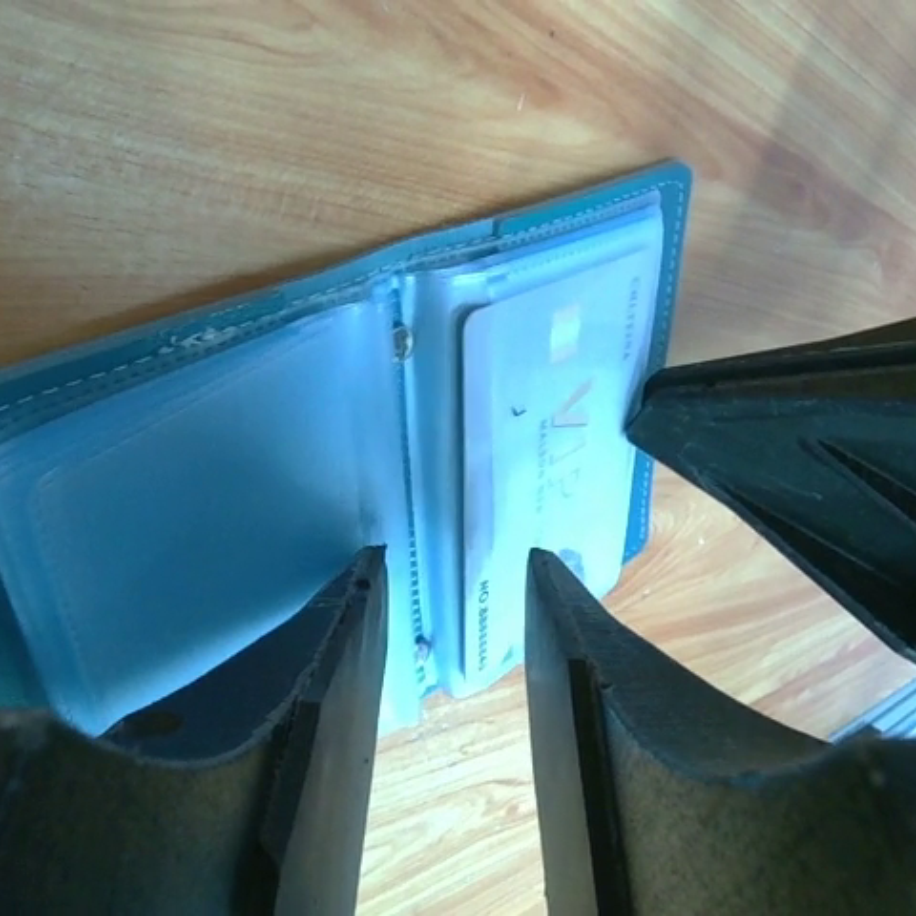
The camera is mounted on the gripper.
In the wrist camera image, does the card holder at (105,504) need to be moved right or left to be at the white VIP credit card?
right
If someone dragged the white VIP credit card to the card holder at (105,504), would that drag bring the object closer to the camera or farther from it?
closer
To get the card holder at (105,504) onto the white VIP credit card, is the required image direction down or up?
up
